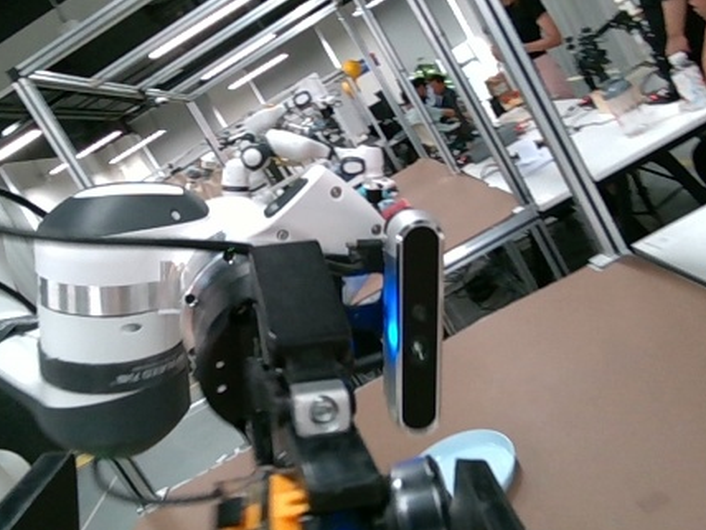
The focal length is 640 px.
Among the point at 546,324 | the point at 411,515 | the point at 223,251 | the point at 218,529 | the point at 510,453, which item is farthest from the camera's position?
the point at 546,324

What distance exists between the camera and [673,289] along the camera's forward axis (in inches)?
43.86

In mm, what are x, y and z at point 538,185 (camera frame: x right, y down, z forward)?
(633, -274, 2223)

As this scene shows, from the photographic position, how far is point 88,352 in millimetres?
355

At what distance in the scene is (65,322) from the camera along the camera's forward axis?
352 mm

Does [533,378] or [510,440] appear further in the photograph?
[533,378]

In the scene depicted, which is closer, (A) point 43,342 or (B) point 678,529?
(A) point 43,342

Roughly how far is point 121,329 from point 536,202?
188.2 centimetres

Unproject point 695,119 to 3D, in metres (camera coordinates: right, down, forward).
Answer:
(1.075, -0.459, 2.050)

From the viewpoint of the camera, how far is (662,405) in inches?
34.14

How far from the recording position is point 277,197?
1.247 feet

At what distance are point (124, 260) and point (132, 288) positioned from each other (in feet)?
0.056

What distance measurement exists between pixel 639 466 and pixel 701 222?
679mm

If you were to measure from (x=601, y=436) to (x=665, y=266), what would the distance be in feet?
1.530

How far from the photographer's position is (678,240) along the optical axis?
4.156 ft

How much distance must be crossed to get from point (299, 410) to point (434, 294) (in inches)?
3.31

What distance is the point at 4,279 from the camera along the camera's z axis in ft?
1.550

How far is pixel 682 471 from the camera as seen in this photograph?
0.750m

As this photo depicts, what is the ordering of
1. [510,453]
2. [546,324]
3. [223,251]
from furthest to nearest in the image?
1. [546,324]
2. [510,453]
3. [223,251]

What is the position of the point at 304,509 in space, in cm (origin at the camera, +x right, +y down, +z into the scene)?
(-2.1, 10.2, 27.0)

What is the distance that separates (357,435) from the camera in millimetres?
292

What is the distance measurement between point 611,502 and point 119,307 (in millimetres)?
642
